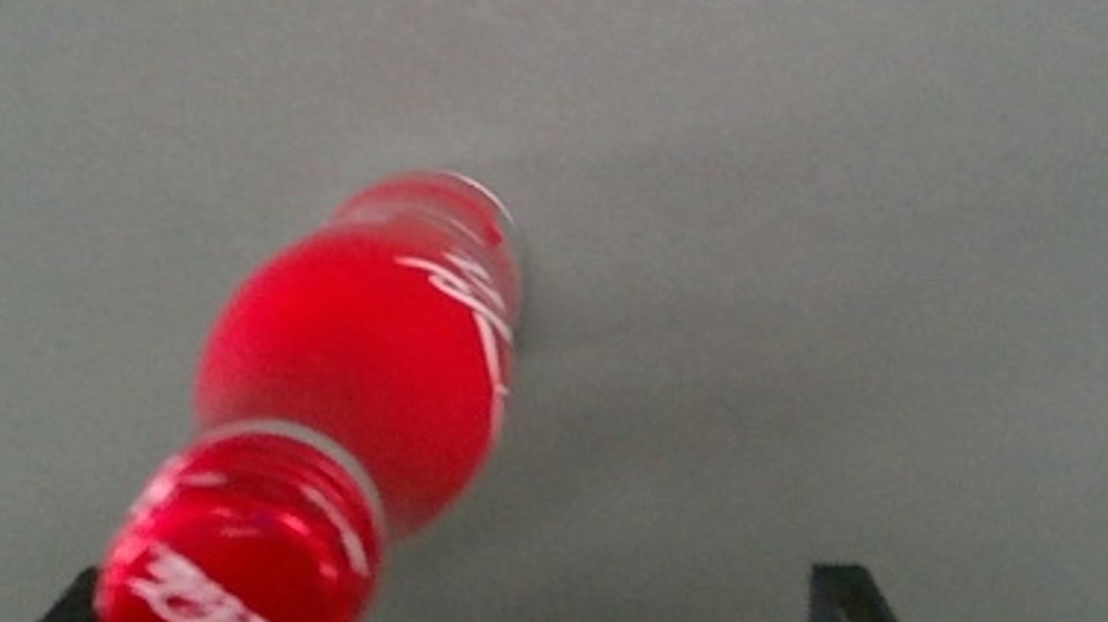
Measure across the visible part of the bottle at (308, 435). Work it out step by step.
Actual span ≈ 3.7 cm
Edges: (204, 363), (430, 521)
Span in the image = sqrt((430 - 204)^2 + (521 - 363)^2) = 276 px
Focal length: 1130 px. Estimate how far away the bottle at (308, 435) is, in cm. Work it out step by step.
Depth = focal length * actual span / span in the image = 1130 * 3.7 / 276 = 15.1 cm
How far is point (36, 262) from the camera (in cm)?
29.6
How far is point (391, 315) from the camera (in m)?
0.161
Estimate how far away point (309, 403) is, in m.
0.138
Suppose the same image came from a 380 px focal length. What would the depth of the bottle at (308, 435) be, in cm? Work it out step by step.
Depth = focal length * actual span / span in the image = 380 * 3.7 / 276 = 5.1 cm
